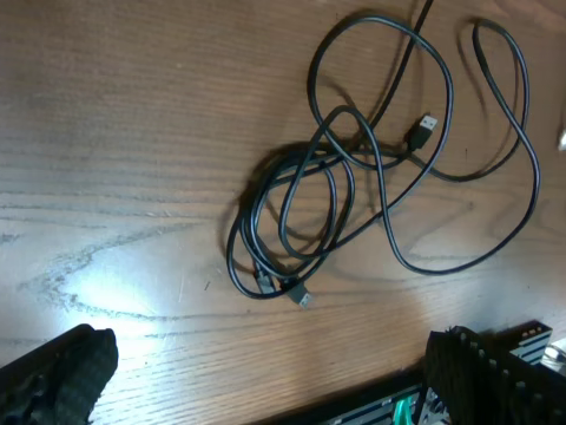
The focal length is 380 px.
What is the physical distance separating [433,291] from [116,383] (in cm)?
33.1

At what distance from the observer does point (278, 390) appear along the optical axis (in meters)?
0.352

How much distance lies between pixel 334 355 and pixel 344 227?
0.450 feet

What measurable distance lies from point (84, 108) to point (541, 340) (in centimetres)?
67.7

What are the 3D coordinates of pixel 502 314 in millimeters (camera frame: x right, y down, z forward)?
(306, 142, 539)

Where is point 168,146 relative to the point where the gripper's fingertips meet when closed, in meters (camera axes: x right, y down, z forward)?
(-0.067, -0.074, 0.137)

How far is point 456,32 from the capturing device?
324 millimetres

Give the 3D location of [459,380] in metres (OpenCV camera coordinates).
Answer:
(0.040, 0.038, 0.088)

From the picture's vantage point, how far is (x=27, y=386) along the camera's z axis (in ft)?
0.217

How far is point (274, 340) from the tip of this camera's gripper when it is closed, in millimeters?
246

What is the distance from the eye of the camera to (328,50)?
267 mm

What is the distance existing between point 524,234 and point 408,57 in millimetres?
323

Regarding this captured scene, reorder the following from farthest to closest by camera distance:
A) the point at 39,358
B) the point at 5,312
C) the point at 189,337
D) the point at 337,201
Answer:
the point at 337,201, the point at 189,337, the point at 5,312, the point at 39,358

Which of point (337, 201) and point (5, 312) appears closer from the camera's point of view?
point (5, 312)

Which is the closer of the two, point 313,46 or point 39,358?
point 39,358

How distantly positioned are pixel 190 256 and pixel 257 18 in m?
0.160

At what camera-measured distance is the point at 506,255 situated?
491 mm

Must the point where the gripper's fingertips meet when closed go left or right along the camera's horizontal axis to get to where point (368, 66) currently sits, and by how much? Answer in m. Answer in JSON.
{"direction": "right", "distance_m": 0.068}

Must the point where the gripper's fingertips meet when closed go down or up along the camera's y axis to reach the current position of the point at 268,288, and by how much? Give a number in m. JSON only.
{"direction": "down", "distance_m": 0.026}

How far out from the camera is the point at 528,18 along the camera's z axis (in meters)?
0.367

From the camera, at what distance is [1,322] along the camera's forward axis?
215 mm

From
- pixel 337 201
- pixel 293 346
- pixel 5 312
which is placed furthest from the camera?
pixel 293 346

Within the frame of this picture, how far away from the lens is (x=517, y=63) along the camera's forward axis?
0.379 meters

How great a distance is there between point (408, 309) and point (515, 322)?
0.266 metres

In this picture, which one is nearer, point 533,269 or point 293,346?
point 293,346

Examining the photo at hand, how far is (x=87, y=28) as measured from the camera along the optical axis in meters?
0.193

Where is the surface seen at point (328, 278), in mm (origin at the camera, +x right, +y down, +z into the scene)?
(39, 58, 339)
